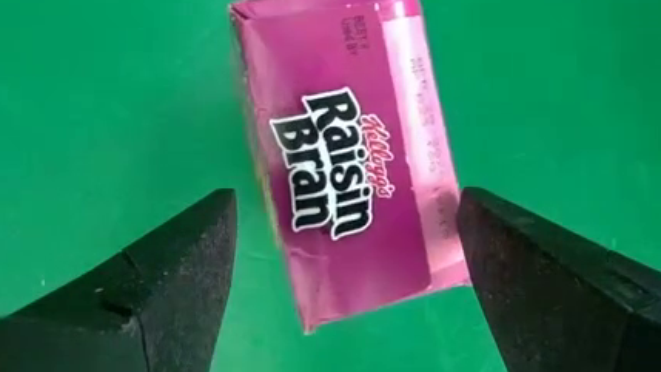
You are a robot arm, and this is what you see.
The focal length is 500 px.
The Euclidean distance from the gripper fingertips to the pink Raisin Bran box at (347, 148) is 1.7 cm.
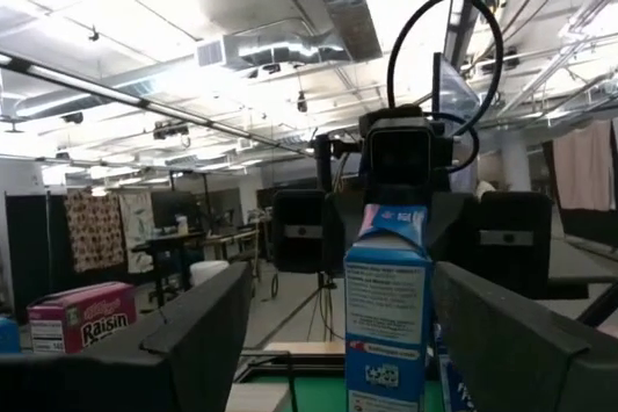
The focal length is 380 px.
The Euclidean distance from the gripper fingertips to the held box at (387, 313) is 4.8 cm.
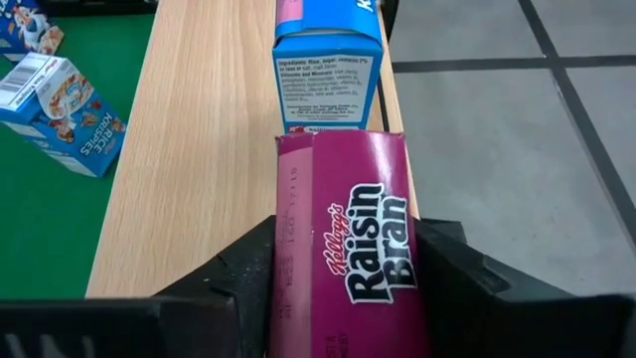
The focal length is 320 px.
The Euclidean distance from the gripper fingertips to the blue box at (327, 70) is 6.2 cm.
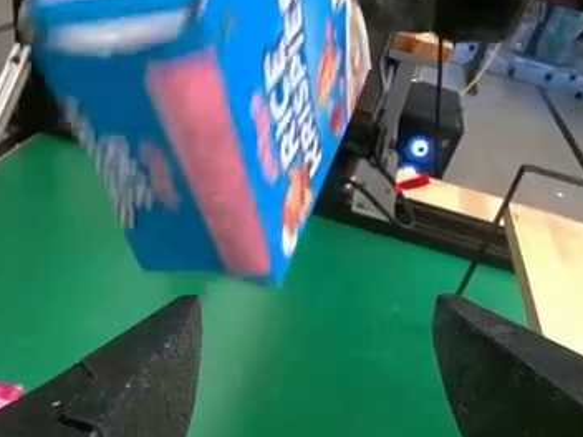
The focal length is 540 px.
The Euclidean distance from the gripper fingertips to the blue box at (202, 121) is 4.7 cm.
